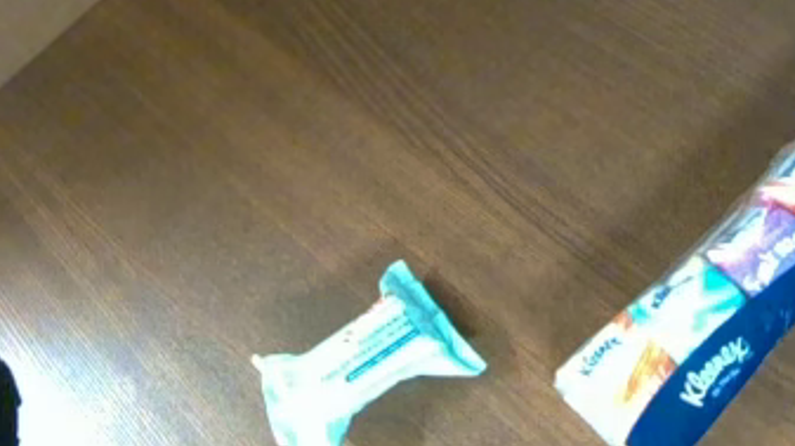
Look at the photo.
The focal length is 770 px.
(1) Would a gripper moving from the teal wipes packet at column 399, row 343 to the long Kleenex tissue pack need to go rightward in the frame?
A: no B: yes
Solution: B
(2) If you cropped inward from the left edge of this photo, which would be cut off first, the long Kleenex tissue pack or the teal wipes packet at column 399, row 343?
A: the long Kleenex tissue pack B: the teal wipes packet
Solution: B
